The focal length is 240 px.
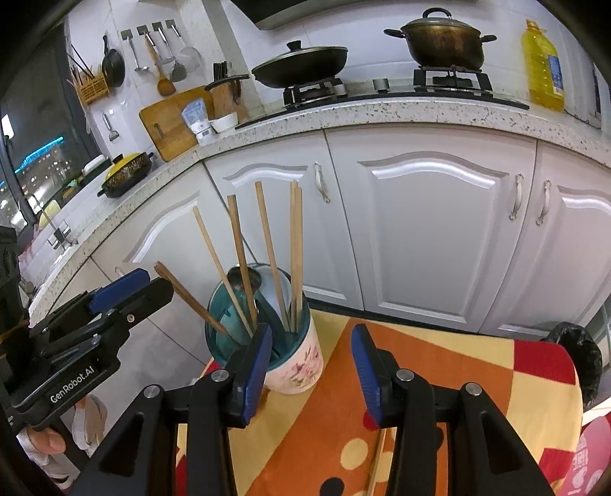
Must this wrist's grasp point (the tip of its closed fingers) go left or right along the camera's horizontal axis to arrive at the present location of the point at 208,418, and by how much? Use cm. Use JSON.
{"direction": "left", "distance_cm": 3.1}

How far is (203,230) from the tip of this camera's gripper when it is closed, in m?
0.185

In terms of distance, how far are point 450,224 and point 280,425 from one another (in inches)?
20.12

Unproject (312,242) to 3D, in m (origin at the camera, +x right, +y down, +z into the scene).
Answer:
(0.017, -0.088, 0.730)

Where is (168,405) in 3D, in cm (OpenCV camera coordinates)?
(-5.1, 5.0, 6.5)

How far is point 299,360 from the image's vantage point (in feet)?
0.733

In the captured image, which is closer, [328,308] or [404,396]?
[404,396]

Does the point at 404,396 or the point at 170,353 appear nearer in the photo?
the point at 404,396

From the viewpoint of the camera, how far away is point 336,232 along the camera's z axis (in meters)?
0.652

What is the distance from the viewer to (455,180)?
1.235ft

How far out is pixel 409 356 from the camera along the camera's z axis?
27.9 cm

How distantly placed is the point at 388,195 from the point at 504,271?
36.6 cm

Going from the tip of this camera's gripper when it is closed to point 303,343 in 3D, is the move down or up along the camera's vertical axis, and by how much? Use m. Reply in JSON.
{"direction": "down", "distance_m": 0.034}

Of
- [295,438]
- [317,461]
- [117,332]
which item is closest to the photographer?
[117,332]

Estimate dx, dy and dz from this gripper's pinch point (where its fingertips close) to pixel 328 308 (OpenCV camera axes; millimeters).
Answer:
(86, 120, 842)

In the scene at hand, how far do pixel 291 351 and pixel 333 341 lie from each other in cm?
13.5

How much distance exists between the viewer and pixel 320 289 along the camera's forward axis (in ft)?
3.021

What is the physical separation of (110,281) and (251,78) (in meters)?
1.102

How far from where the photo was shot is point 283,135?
46.3 centimetres

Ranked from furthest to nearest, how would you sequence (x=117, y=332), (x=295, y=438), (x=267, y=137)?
(x=267, y=137) → (x=295, y=438) → (x=117, y=332)

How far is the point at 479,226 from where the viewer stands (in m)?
0.412

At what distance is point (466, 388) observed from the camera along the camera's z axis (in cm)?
6.4

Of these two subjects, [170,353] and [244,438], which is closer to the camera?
[244,438]

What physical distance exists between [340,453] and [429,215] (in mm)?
486

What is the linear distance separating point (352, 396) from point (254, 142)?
1.947ft

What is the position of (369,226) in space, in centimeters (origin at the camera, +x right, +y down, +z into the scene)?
(15.8, -11.3, 58.2)

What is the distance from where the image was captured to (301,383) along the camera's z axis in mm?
260
